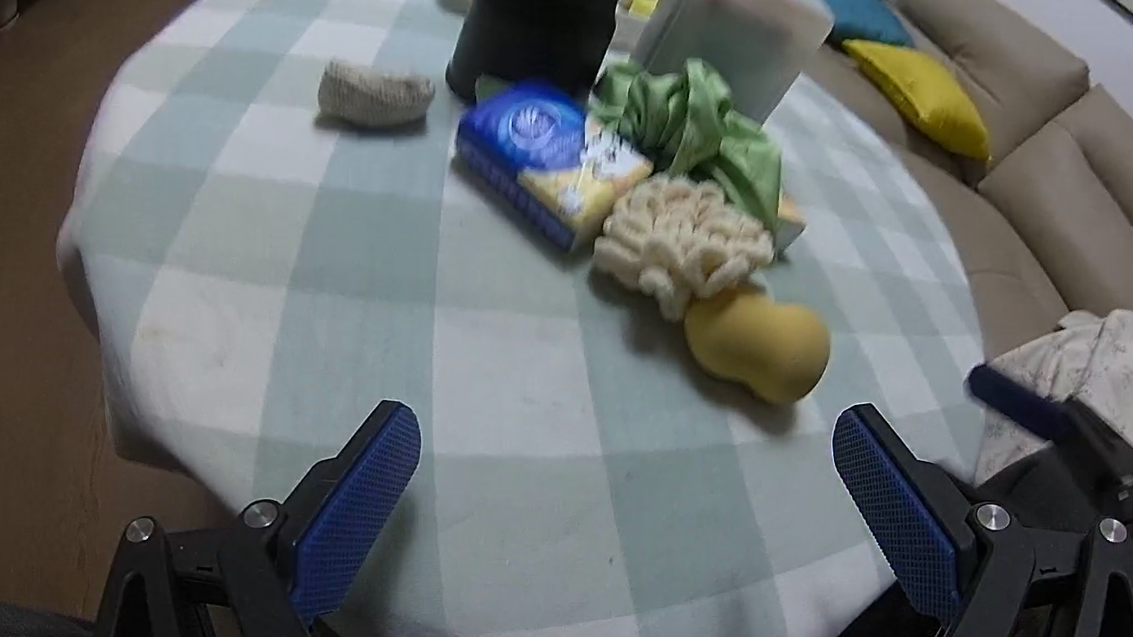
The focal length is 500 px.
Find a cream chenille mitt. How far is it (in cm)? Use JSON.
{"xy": [675, 242], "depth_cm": 18.0}
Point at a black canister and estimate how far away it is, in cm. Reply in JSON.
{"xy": [539, 18], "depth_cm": 21.9}
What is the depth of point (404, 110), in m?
0.206
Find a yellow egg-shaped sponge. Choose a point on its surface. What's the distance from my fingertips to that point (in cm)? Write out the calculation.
Where the fingertips would meet: at (623, 397), depth ≈ 13.1 cm
Yellow egg-shaped sponge: at (775, 349), depth ≈ 17.0 cm
Ahead = object depth - fingertip depth = 17.0 - 13.1 = 3.9 cm
Right of the fingertips ≈ 5.3 cm
Down from the fingertips ≈ -0.5 cm
Distance = √(ahead² + right² + down²) = √(3.9² + 5.3² + (-0.5)²) = 6.6 cm
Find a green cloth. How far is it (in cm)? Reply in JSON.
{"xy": [679, 120], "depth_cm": 22.1}
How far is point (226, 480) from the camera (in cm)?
9.4
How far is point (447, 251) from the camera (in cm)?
18.0
